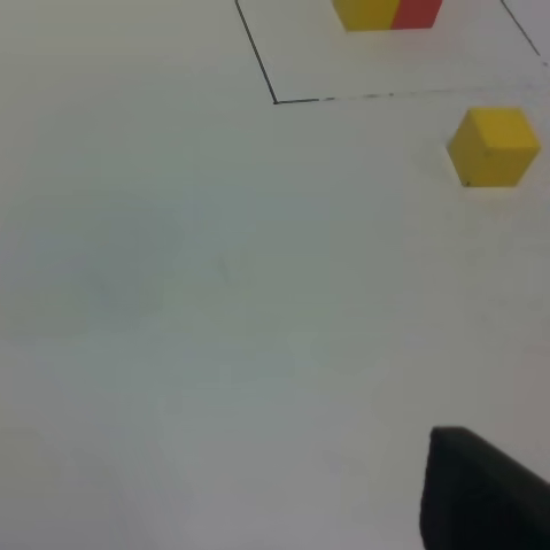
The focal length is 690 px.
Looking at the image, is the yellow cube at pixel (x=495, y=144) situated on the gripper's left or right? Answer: The yellow cube at pixel (x=495, y=144)? right.
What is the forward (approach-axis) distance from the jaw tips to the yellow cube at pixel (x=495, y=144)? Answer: Around 34.0 centimeters forward.
